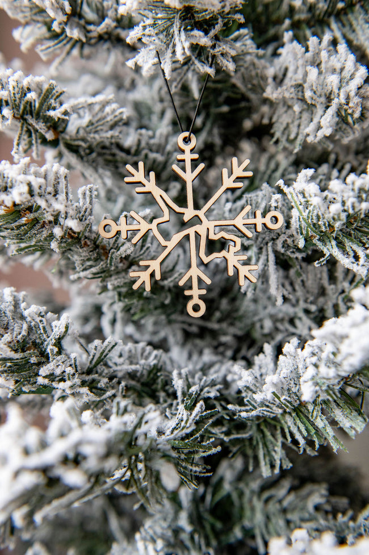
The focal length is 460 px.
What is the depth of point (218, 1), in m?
0.198
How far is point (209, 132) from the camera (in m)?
0.289
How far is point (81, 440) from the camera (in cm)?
15.1
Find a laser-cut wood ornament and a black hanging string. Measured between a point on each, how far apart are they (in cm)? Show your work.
Laser-cut wood ornament: pixel (196, 229), depth ≈ 22.6 cm
Black hanging string: pixel (198, 101), depth ≈ 24.1 cm
Difference across the image ≈ 6.8 cm
Depth difference = 24.1 - 22.6 = 1.5 cm
Total distance = √(difference across the image² + depth difference²) = √(6.8² + 1.5²) = 7.0 cm
